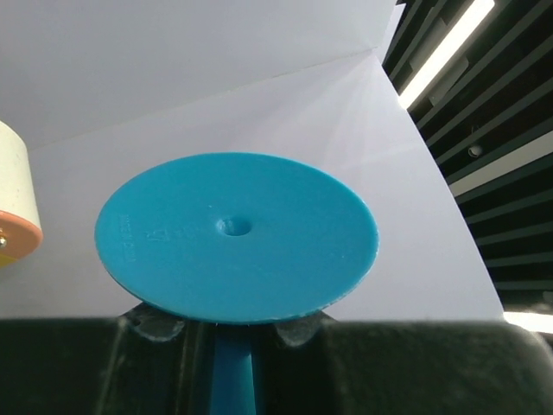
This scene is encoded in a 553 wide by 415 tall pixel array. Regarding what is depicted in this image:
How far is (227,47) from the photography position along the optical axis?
2.239 feet

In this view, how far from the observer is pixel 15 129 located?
26.51 inches

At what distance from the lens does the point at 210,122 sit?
0.774 m

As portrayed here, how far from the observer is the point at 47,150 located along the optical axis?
0.749m

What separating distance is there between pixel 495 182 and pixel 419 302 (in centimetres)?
191.1

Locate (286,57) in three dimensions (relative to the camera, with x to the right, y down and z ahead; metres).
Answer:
(0.019, -0.304, 0.765)

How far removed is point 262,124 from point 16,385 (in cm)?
77.0

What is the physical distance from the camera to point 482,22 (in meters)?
2.048

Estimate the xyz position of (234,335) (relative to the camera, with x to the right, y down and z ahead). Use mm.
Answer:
(-10, 31, 89)

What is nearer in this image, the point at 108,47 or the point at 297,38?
the point at 108,47

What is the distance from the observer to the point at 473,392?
3.1 centimetres

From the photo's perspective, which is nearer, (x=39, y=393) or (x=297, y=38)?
(x=39, y=393)

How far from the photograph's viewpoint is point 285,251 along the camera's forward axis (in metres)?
0.086

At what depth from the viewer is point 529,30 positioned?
186.3cm

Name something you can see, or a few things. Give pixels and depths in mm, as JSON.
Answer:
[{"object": "foot disc", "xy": [236, 235], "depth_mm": 89}, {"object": "blue stem", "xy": [232, 372], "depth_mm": 90}]

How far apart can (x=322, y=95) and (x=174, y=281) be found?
2.544ft

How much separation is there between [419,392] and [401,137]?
0.798 m

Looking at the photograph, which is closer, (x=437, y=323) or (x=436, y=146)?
(x=437, y=323)
